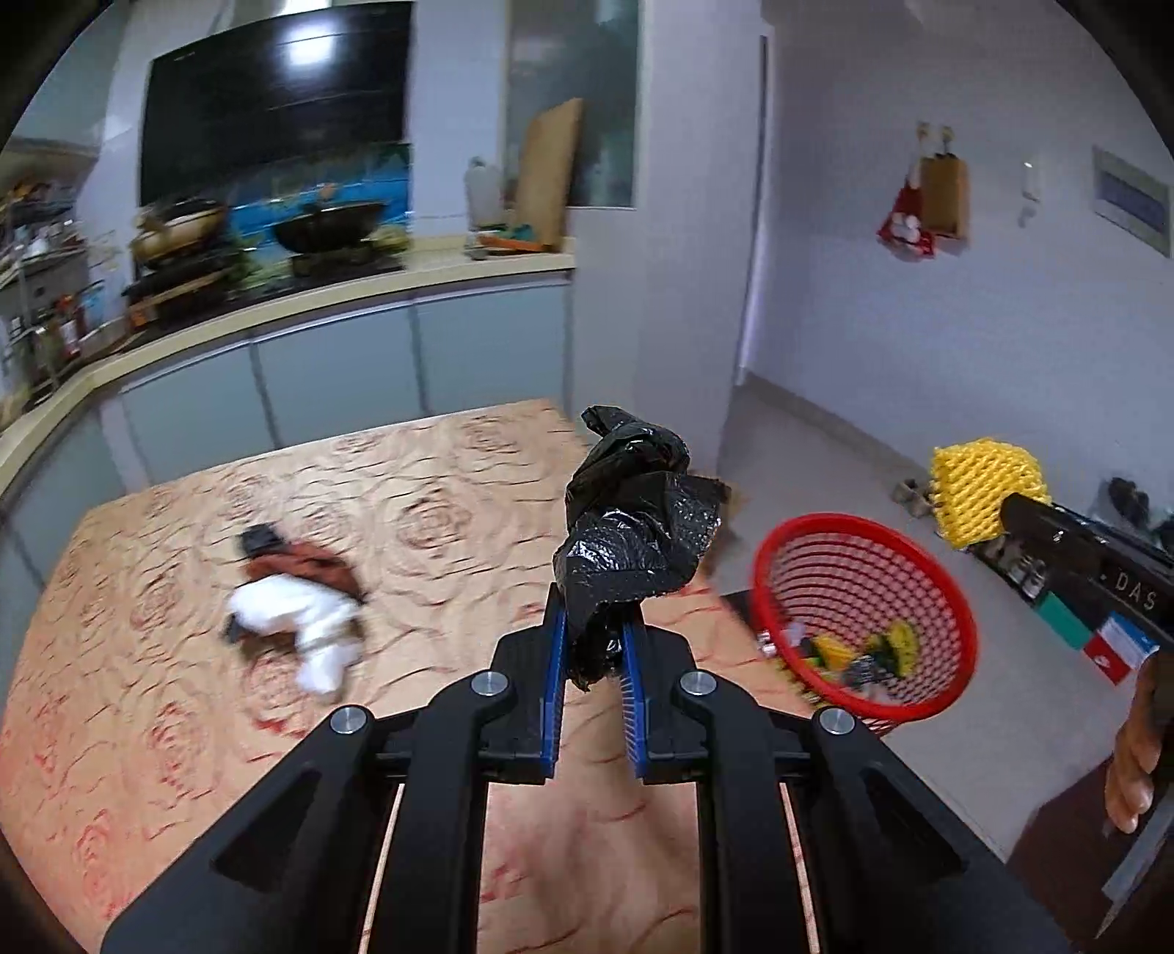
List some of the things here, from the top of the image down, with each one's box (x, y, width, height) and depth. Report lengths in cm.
- wooden cutting board: [514, 98, 69, 152]; 87.6 cm
- red bag: [878, 127, 58, 131]; 123.4 cm
- black wok: [273, 201, 113, 53]; 76.7 cm
- red plastic basket: [751, 514, 226, 219]; 37.9 cm
- brown cloth: [245, 542, 121, 61]; 23.5 cm
- white plastic bag: [229, 575, 131, 120]; 20.9 cm

